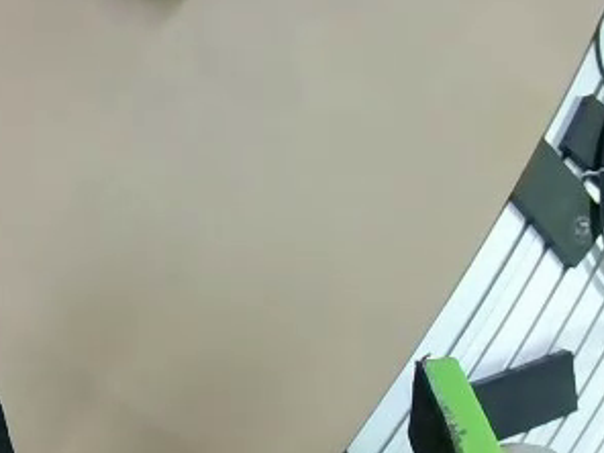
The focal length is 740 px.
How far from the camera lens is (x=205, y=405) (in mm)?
452

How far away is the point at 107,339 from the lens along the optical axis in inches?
17.22

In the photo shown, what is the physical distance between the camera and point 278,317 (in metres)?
0.46

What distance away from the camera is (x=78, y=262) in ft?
1.42

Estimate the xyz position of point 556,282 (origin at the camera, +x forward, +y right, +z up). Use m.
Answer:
(0.673, 0.242, -0.054)

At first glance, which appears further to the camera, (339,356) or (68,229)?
(339,356)

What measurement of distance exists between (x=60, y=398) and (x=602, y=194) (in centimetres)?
49.8

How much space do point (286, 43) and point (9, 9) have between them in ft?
0.58

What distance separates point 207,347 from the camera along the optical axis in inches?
17.79

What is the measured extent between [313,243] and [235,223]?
0.167ft

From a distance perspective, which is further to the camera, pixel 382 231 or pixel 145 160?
pixel 382 231

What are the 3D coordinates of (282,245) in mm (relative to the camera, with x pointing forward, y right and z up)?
(461, -12, -12)

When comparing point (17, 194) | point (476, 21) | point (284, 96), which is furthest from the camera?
point (476, 21)

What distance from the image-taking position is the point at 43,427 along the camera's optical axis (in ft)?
1.41

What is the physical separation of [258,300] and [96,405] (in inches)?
4.70

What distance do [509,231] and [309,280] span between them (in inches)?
10.60

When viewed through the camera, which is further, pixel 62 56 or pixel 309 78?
pixel 309 78

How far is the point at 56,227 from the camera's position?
429mm

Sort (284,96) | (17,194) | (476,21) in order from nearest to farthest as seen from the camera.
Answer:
(17,194)
(284,96)
(476,21)

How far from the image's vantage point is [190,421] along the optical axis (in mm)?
450

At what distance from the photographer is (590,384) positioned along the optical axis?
2.257 ft

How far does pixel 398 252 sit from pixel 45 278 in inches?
8.80

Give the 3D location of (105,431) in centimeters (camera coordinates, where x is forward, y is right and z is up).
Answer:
(43.8, -11.9, -12.9)
